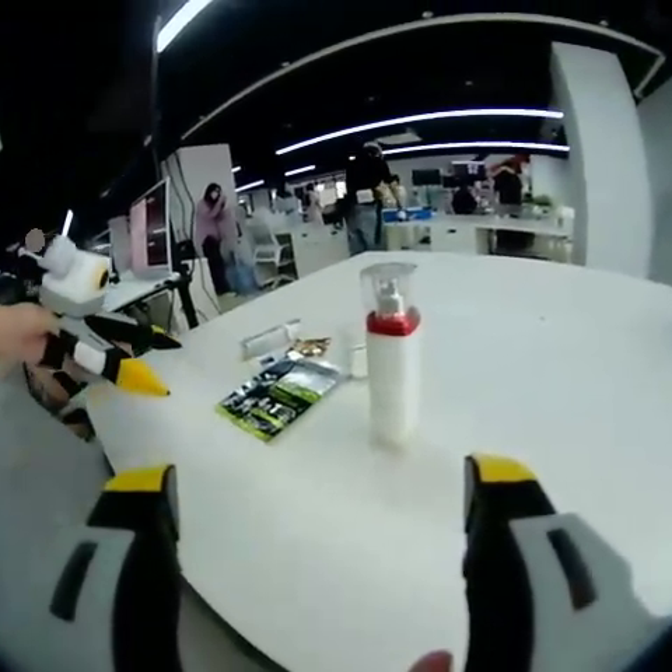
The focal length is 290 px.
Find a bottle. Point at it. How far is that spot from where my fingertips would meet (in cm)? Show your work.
Where the fingertips would meet: at (343, 453), depth ≈ 12.8 cm
Bottle: at (395, 318), depth ≈ 21.3 cm
Forward = object depth − fingertip depth = 21.3 − 12.8 = 8.5 cm
Right of the fingertips ≈ 4.5 cm
Down from the fingertips ≈ -6.7 cm
Total distance = √(forward² + right² + down²) = √(8.5² + 4.5² + (-6.7)²) = 11.7 cm
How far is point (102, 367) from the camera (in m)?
0.203
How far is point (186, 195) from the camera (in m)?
3.988
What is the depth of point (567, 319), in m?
0.407
